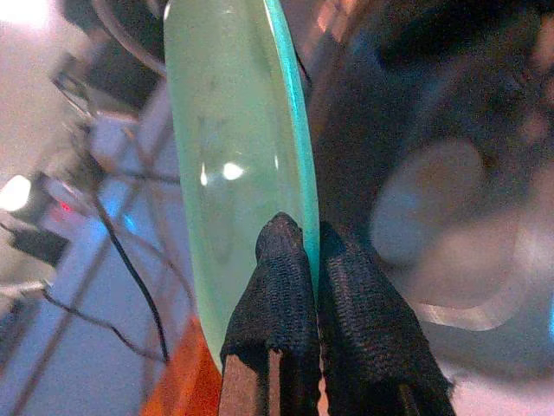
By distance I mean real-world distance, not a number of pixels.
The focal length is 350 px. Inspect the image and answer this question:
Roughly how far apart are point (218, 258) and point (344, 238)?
137mm

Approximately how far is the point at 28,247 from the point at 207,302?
0.442m

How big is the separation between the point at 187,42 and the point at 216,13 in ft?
0.117

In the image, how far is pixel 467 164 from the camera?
0.475 meters

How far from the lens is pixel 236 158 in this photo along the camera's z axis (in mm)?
183

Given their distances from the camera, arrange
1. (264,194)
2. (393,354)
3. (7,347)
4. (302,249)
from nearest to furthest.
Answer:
(393,354)
(302,249)
(264,194)
(7,347)

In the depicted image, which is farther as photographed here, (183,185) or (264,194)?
(183,185)

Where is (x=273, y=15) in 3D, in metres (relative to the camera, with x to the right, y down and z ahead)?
(-0.001, -0.047, 0.084)

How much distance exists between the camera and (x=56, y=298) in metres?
0.458

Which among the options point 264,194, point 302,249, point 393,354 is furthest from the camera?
point 264,194

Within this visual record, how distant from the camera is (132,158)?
1.669 feet

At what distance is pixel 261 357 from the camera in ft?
0.198

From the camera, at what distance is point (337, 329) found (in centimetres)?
6.5

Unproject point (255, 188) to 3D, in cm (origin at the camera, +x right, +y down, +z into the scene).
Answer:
(-1.1, -1.0, 17.0)

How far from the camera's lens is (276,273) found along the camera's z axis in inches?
2.82

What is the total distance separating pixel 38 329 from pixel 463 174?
0.595 metres

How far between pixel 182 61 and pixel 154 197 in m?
0.349

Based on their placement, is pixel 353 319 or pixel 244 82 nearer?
pixel 353 319

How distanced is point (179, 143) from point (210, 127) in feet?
0.145

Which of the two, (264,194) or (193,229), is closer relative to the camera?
(264,194)

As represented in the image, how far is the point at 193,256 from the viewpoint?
0.231 metres

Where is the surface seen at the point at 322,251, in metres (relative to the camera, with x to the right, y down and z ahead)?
(0.010, 0.010, 0.080)

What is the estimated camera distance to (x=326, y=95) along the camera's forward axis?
1.824 ft
